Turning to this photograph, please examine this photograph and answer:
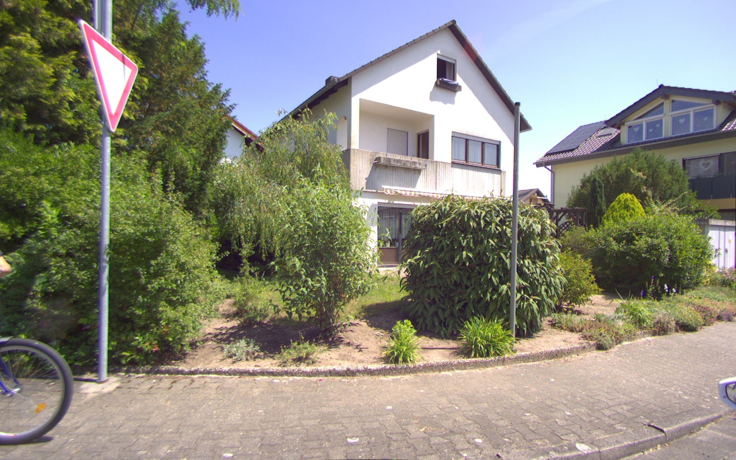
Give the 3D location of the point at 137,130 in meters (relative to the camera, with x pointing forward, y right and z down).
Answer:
(6.76, -4.18, -1.76)

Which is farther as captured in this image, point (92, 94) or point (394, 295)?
point (394, 295)

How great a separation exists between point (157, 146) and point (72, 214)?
11.2ft

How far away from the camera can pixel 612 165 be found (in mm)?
16774

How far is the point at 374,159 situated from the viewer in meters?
12.0

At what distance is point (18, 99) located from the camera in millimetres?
5082

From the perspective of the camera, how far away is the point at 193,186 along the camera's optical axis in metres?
8.67

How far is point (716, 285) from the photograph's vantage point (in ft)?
30.1

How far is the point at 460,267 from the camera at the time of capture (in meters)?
5.21

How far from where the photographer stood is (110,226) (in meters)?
3.50

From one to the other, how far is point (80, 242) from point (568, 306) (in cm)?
722

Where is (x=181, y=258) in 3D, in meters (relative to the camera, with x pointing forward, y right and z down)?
(3.81, -1.91, 0.25)

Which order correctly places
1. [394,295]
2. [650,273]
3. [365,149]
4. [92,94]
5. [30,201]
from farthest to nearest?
[365,149], [650,273], [394,295], [30,201], [92,94]

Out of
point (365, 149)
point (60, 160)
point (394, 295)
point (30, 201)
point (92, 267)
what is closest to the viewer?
point (92, 267)

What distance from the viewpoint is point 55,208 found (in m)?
4.11

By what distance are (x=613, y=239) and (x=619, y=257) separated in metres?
0.51

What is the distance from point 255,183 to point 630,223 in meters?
9.17

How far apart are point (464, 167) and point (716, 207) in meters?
15.6

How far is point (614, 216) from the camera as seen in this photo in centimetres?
963

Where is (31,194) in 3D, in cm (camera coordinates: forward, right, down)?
(405, -365, -39)

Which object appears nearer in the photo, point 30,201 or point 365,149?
point 30,201

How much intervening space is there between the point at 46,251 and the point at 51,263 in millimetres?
354

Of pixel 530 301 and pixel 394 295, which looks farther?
pixel 394 295
